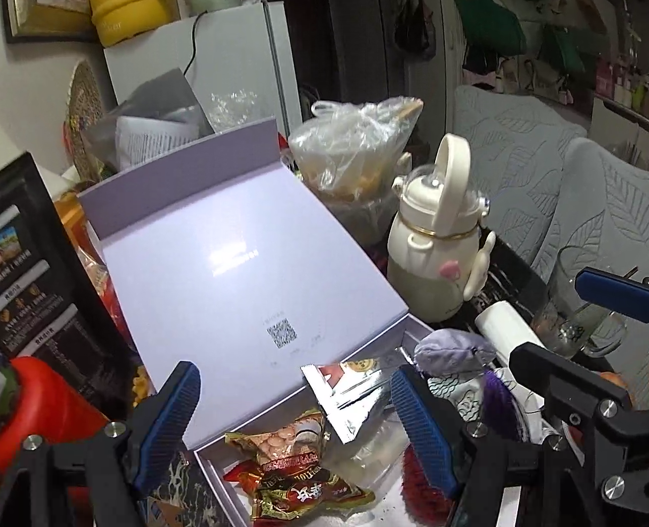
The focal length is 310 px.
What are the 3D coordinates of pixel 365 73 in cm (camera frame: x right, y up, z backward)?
(48.2, 203.0, -284.2)

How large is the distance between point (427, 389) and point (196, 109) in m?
0.437

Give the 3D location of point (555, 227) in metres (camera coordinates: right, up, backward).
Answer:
(0.392, 0.066, -0.413)

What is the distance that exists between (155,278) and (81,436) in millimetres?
152

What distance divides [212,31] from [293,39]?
2.965 metres

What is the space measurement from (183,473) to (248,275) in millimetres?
198

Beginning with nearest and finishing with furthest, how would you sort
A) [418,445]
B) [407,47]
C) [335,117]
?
1. [418,445]
2. [335,117]
3. [407,47]

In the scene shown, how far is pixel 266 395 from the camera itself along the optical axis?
21.6cm

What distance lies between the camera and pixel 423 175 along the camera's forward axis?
27.5 centimetres

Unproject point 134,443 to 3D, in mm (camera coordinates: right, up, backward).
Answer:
(-48, -47, -59)

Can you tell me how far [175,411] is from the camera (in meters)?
0.080

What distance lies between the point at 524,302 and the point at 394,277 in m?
0.201

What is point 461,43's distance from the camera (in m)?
1.321

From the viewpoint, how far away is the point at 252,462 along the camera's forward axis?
0.203 meters

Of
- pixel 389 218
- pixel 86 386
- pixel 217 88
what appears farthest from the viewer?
pixel 217 88

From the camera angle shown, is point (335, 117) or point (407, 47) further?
point (407, 47)

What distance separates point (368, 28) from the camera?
2419mm

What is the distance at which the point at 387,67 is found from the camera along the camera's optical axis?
2.486 metres

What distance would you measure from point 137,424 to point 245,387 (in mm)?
158

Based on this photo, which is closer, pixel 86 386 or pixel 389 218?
pixel 86 386

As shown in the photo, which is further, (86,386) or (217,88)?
(217,88)

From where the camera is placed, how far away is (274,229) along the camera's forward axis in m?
0.295

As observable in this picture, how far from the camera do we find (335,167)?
1.089 ft
